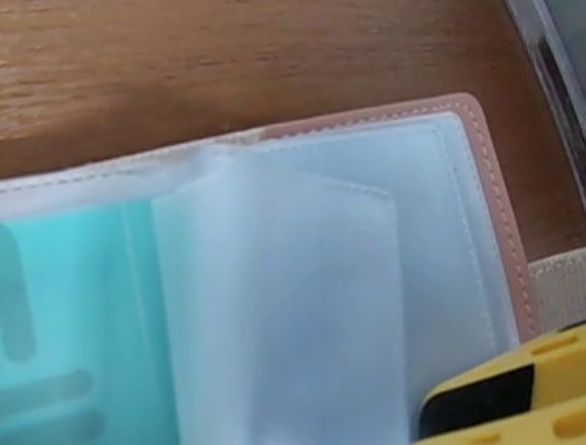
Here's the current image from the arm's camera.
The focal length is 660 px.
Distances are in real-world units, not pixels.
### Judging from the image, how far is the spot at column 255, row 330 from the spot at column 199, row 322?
9 mm

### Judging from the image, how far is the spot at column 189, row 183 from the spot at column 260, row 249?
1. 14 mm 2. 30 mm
1

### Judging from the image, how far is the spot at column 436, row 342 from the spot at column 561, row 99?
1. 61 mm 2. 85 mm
2

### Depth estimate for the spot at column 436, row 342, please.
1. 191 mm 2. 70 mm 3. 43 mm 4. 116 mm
4

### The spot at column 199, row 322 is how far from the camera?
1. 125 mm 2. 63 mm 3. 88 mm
3

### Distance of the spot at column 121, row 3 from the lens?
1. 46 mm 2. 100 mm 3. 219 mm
2

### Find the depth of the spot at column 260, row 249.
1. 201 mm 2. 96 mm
2

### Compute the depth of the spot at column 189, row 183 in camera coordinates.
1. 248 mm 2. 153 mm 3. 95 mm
3

